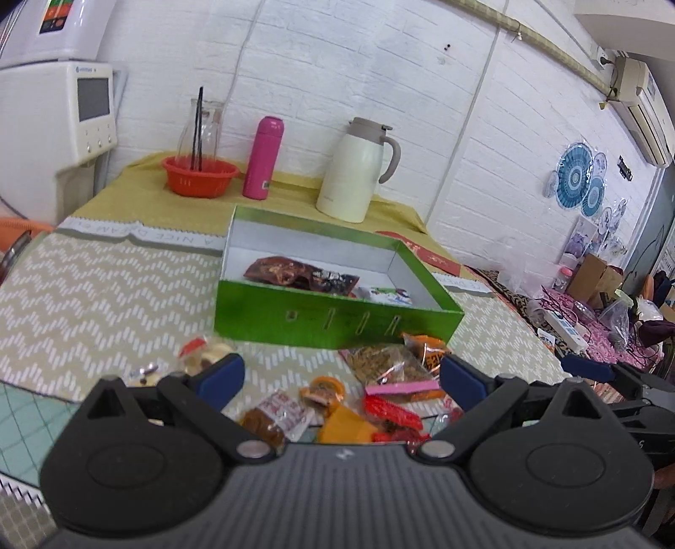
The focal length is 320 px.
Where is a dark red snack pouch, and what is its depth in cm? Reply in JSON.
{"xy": [291, 273], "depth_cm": 39.7}
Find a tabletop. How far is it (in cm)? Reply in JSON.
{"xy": [106, 287], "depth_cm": 28.0}
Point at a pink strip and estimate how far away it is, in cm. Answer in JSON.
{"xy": [402, 387], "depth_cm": 27.7}
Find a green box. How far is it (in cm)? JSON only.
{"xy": [333, 319], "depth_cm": 31.1}
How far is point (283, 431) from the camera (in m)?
0.205
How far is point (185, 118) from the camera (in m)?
0.631
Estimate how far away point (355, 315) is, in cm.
31.6
